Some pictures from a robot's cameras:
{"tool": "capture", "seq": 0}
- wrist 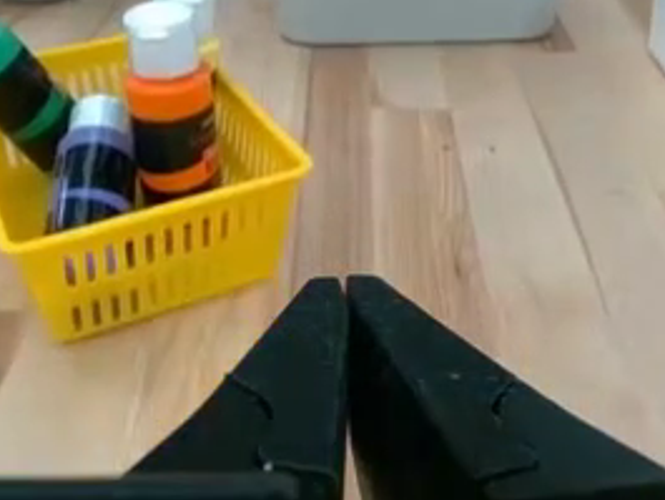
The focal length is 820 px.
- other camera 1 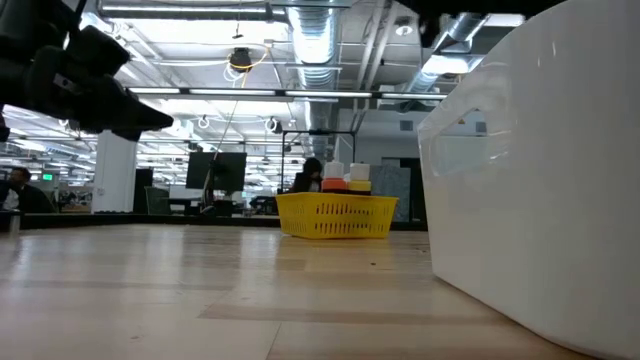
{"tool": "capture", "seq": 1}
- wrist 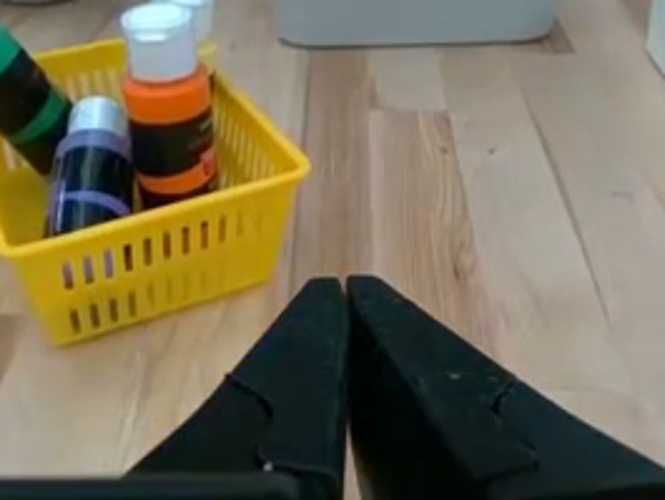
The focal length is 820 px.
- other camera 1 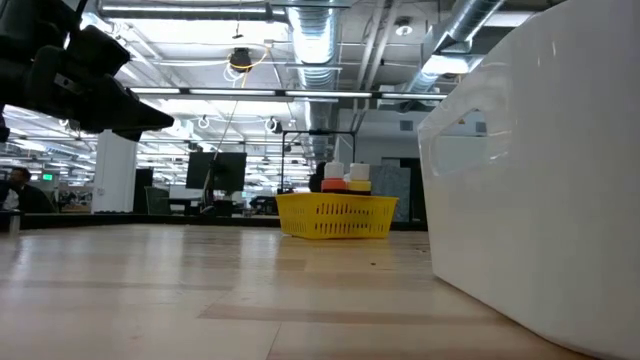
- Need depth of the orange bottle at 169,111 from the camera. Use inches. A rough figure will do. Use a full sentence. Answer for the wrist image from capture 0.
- The distance from the camera to the orange bottle at 169,111 is 12 inches.
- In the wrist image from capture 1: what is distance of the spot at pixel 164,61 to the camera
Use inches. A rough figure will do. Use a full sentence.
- The distance between the lens and the spot at pixel 164,61 is 11 inches.
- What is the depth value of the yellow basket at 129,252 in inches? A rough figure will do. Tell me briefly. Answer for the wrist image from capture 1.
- The depth of the yellow basket at 129,252 is 11 inches.
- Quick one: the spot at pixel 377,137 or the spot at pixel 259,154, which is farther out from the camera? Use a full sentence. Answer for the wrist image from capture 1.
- Between the spot at pixel 259,154 and the spot at pixel 377,137, the object deeper in the scene is the spot at pixel 377,137.
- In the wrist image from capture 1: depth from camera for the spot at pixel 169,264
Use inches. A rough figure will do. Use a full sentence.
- From where the picture was taken, the spot at pixel 169,264 is about 11 inches away.
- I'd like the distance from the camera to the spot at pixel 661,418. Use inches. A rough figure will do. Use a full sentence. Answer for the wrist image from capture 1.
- The estimated depth of the spot at pixel 661,418 from the camera is 11 inches.
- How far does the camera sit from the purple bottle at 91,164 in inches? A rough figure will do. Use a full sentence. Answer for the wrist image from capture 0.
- The estimated depth of the purple bottle at 91,164 from the camera is 12 inches.
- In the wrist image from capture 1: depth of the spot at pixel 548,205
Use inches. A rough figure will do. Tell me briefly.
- The depth of the spot at pixel 548,205 is 15 inches.
